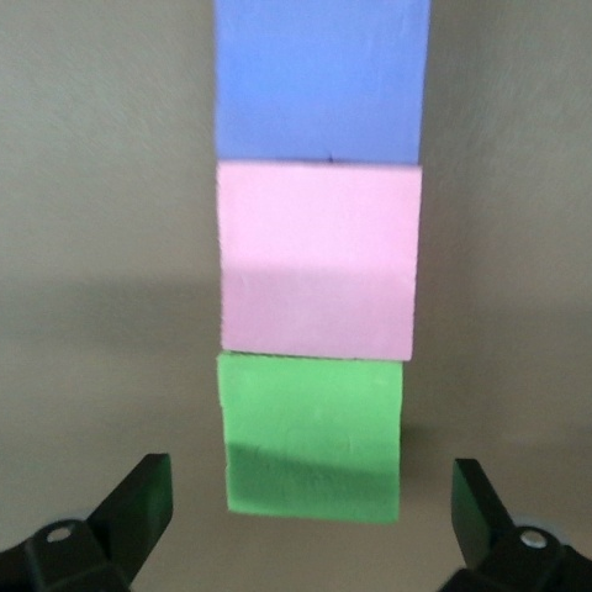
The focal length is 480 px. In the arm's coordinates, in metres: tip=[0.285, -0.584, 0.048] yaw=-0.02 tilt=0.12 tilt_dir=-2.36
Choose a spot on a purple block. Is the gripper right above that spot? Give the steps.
Purple block: at (318, 262)
Going straight down, the gripper lands at: (312, 482)
Offset right in the image ≈ 0.005 m
Offset up in the image ≈ 0.076 m
Image right, in the arm's axes = (cos(yaw), sin(yaw)) = (cos(-0.02), sin(-0.02)) = (1.000, -0.020)
Image up, in the arm's axes = (-sin(yaw), cos(yaw)) = (0.020, 1.000)
Move = offset right * image right + offset up * image up = 0.005 * (1.000, -0.020) + 0.076 * (0.020, 1.000) = (0.007, 0.076) m
Goal = tip + move = (0.285, -0.584) + (0.007, 0.076) = (0.292, -0.508) m
Length of the move = sqrt(0.007^2 + 0.076^2) = 0.076 m
Lined up (within 0.02 m)? 0.076 >= 0.02, so no
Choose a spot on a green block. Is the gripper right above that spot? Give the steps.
Green block: at (311, 424)
Going straight down, the gripper lands at: (312, 482)
Offset right in the image ≈ 0.002 m
Offset up in the image ≈ 0.024 m
Image right, in the arm's axes = (cos(yaw), sin(yaw)) = (cos(-0.02), sin(-0.02)) = (1.000, -0.020)
Image up, in the arm's axes = (-sin(yaw), cos(yaw)) = (0.020, 1.000)
Move = offset right * image right + offset up * image up = 0.002 * (1.000, -0.020) + 0.024 * (0.020, 1.000) = (0.002, 0.024) m
Goal = tip + move = (0.285, -0.584) + (0.002, 0.024) = (0.287, -0.560) m
Length of the move = sqrt(0.002^2 + 0.024^2) = 0.024 m
Lined up (within 0.02 m)? 0.024 >= 0.02, so no
